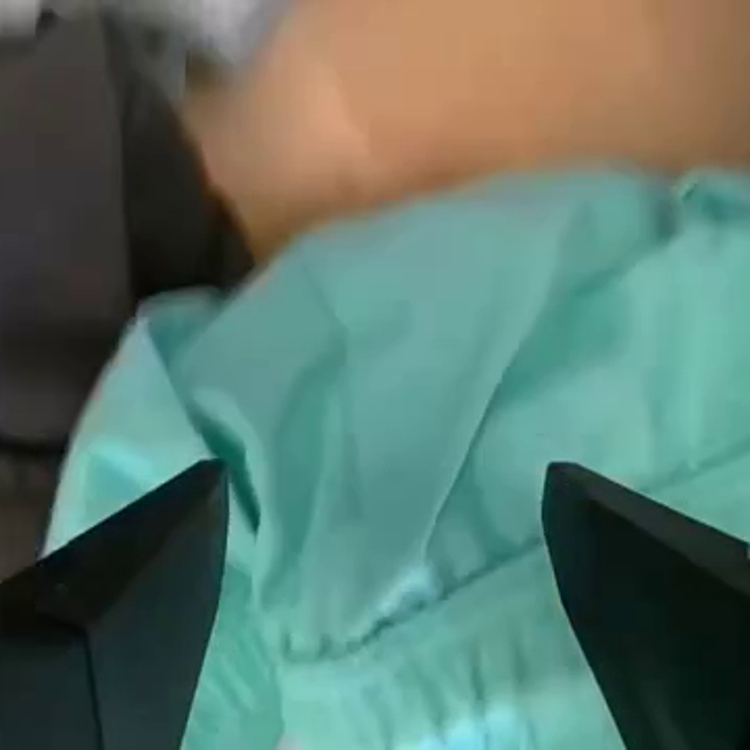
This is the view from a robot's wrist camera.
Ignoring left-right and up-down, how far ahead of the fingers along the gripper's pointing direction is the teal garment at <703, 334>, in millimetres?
60
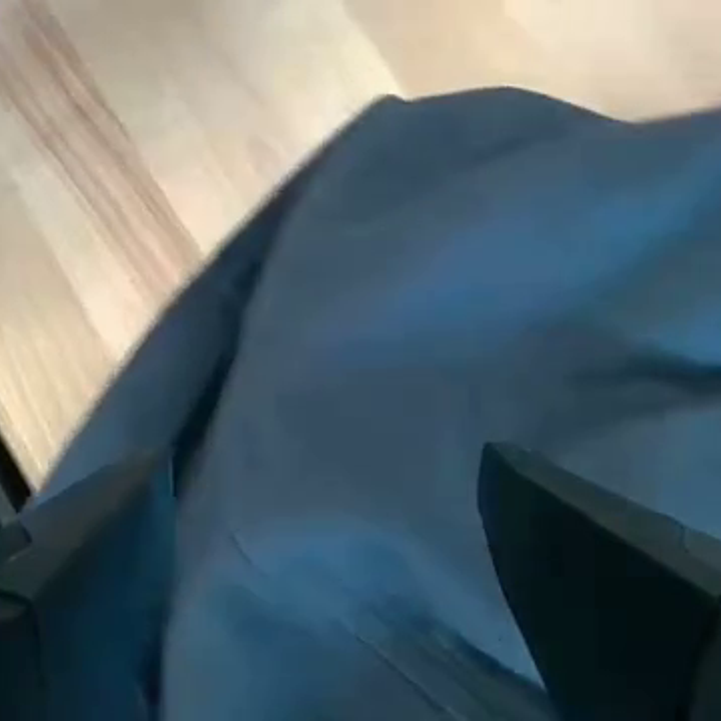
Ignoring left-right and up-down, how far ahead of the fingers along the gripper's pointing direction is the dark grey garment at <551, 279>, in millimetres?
104
